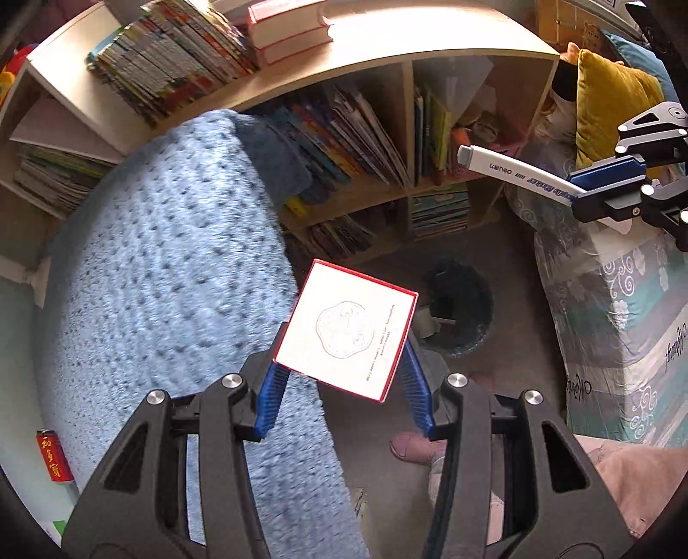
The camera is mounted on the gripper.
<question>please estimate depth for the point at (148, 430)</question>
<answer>The depth is 0.047 meters.</answer>
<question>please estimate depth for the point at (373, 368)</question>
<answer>The depth is 0.080 meters.</answer>
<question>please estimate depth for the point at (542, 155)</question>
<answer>The depth is 0.495 meters.</answer>
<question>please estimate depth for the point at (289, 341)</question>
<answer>The depth is 0.083 meters.</answer>
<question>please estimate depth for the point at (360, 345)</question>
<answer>The depth is 0.082 meters.</answer>
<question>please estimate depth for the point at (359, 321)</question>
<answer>The depth is 0.085 meters.</answer>
